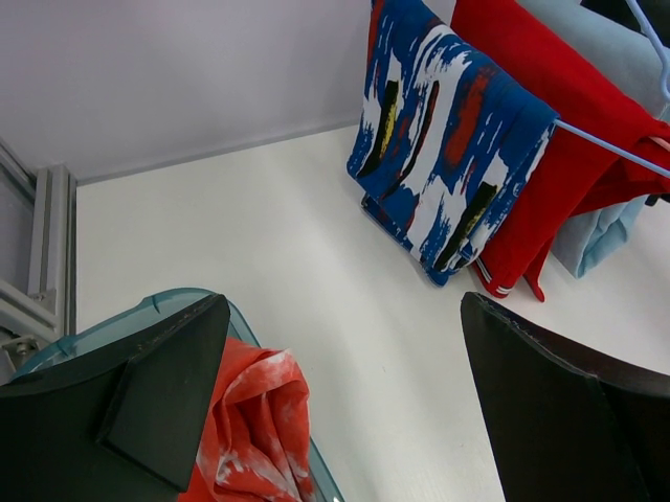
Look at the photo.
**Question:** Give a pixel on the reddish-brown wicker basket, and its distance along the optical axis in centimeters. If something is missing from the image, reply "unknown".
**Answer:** unknown

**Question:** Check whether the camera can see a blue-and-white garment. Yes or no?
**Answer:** yes

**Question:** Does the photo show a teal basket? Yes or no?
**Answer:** yes

